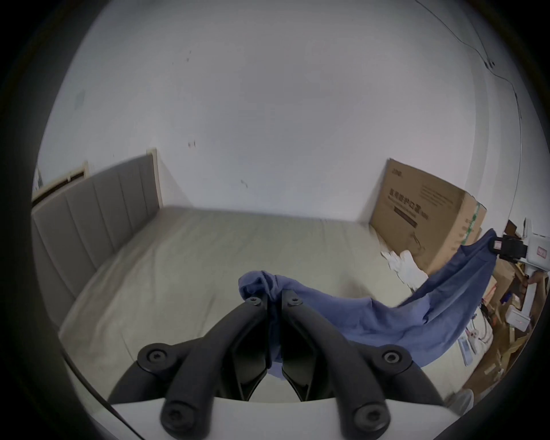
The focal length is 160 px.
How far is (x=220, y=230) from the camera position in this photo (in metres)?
0.782

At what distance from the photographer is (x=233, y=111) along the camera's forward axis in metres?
0.736

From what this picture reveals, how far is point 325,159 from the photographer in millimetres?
888

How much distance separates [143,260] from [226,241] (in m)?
0.383

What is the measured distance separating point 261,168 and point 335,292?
2.414ft

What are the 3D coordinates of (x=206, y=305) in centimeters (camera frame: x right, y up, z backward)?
(-20.9, -25.7, -41.9)

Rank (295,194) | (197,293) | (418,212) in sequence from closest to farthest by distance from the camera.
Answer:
1. (197,293)
2. (418,212)
3. (295,194)

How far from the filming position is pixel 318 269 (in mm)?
627

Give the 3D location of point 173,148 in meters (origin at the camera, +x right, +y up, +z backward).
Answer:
(-0.622, 0.439, -0.799)

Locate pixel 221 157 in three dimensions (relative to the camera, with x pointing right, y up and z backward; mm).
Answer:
(-308, 364, -857)

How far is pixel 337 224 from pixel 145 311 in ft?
3.469

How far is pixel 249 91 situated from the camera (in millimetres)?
686

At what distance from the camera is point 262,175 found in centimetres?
92.1

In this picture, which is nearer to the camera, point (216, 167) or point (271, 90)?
point (271, 90)

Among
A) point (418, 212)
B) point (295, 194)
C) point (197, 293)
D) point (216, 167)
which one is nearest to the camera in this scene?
point (197, 293)

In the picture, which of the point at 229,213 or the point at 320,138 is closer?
the point at 320,138

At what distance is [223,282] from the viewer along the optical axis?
508 millimetres

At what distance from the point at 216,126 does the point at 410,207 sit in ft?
3.849

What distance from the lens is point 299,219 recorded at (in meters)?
0.992

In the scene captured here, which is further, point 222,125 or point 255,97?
point 222,125

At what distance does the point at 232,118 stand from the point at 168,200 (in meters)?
0.675

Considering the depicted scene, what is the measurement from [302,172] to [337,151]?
255 mm

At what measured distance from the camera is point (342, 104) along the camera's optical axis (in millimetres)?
725
